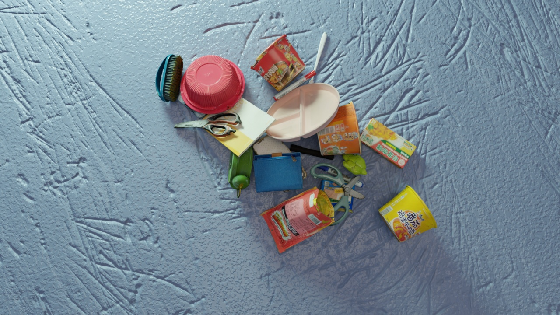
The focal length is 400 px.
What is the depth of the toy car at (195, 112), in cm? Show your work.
Edge pixels: (178, 96), (203, 117)
Physical size across the view: about 9.9 cm
Apparent size = sqrt((203 - 178)^2 + (117 - 96)^2) = 33 px
Depth = focal length * physical size / apparent size = 400 * 9.9 / 33 = 120.0 cm
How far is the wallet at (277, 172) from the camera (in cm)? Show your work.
Edge pixels: (253, 170), (302, 170)
Physical size across the view: about 13.4 cm
Apparent size = 302 - 253 = 49 px
Depth = focal length * physical size / apparent size = 400 * 13.4 / 49 = 109.4 cm
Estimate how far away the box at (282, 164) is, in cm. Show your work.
Edge pixels: (267, 135), (267, 191)
Physical size across the view: about 16.3 cm
Apparent size = 191 - 135 = 56 px
Depth = focal length * physical size / apparent size = 400 * 16.3 / 56 = 116.4 cm
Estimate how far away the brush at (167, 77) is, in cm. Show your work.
Edge pixels: (171, 54), (165, 101)
Physical size across the view: about 14.2 cm
Apparent size = sqrt((171 - 165)^2 + (101 - 54)^2) = 47 px
Depth = focal length * physical size / apparent size = 400 * 14.2 / 47 = 120.9 cm
